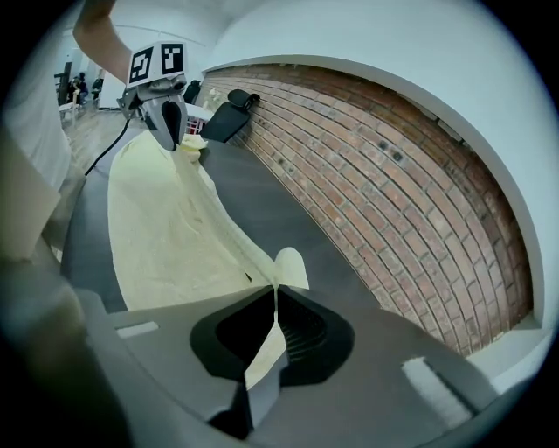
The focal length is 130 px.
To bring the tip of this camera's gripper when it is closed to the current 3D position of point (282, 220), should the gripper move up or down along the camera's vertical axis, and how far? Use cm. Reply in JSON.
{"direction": "up", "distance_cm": 5.2}

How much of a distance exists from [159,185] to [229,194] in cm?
21.0

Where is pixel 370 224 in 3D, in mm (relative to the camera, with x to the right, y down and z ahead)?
(368, 16, 463)

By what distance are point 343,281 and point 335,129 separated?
0.638 m

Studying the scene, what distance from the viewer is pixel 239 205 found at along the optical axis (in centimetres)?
41.1

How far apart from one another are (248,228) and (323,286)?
0.277 metres

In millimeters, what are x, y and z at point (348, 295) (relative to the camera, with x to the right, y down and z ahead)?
(241, 253, 383)

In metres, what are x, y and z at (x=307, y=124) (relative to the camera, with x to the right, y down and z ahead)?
(0.157, -0.501, 0.597)

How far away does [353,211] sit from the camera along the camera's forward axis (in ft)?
1.661

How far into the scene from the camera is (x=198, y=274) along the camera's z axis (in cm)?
20.3

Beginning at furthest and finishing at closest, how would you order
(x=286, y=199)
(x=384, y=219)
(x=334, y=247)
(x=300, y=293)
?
(x=286, y=199) → (x=334, y=247) → (x=384, y=219) → (x=300, y=293)

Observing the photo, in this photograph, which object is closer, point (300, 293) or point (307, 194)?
point (300, 293)

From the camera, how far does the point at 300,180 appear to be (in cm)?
66.0

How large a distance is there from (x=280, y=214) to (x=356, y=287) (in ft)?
1.346

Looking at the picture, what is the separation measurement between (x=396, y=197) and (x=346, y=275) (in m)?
0.349

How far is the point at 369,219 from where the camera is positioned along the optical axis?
1.524 ft

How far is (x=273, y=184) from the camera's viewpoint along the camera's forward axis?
0.666m

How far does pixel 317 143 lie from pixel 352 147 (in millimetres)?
171

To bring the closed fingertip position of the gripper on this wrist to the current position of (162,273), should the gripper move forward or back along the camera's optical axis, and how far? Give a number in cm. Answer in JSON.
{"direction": "forward", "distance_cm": 6.1}

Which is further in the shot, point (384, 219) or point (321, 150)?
point (321, 150)

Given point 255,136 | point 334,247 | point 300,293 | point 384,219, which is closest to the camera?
point 300,293

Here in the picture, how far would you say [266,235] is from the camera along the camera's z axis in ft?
1.256

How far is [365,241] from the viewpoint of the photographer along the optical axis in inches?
18.89

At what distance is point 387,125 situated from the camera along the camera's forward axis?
36.3 centimetres

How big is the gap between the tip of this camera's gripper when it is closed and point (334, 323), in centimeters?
6.5

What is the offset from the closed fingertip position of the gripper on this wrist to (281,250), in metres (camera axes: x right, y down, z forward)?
(0.018, 0.033, 0.264)

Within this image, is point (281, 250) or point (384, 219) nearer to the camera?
point (281, 250)
